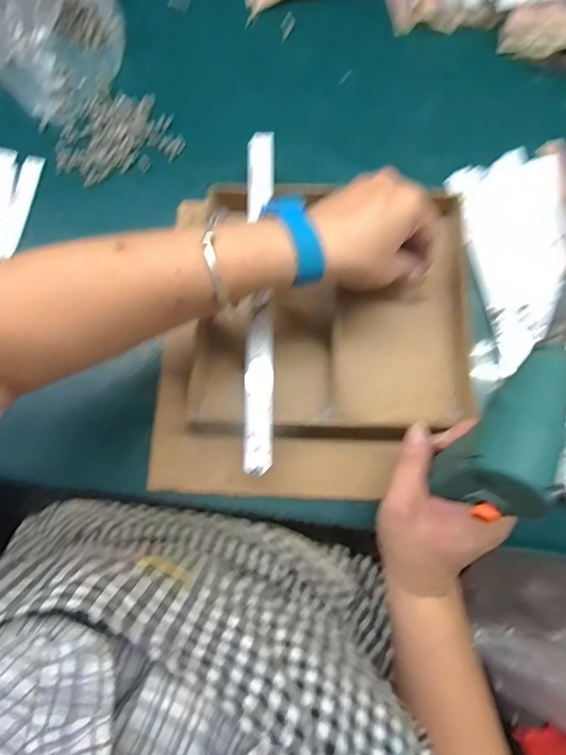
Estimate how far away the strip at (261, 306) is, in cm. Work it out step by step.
Opposite edges: (259, 132), (257, 475)
True span ≈ 27.7 cm
Span in pixels = sqrt((259 - 257)^2 + (475 - 132)^2) = 343 px
Focal length ≈ 470 px
Depth = focal length * true span / span in pixels = 470 * 27.7 / 343 = 38.0 cm
